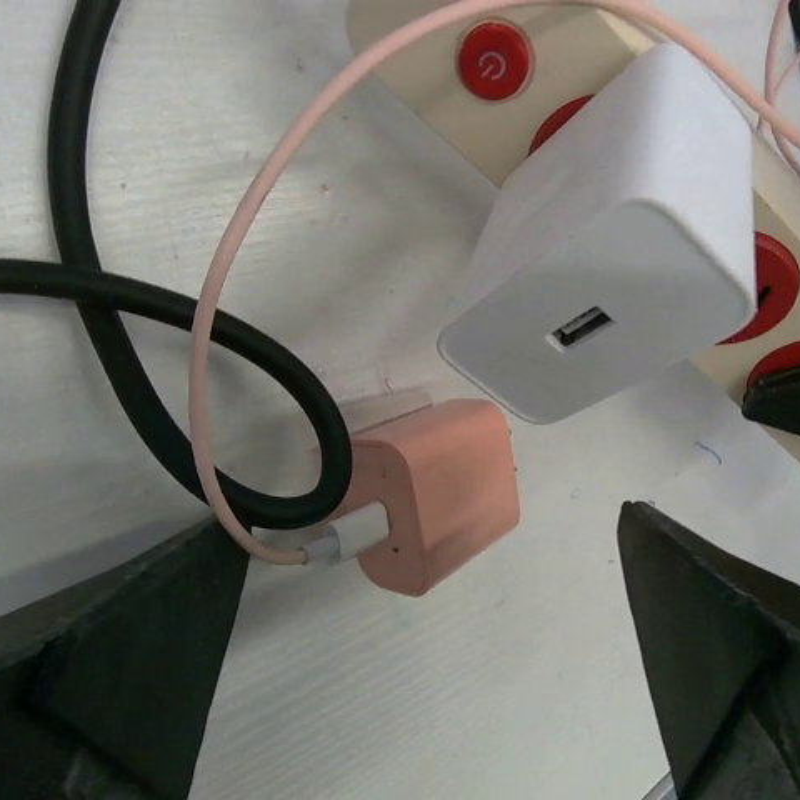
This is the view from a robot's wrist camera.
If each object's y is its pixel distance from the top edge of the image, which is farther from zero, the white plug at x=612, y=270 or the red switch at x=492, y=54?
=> the white plug
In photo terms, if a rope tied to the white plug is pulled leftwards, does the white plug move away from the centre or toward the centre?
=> toward the centre
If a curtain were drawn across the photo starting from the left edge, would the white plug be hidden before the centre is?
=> no
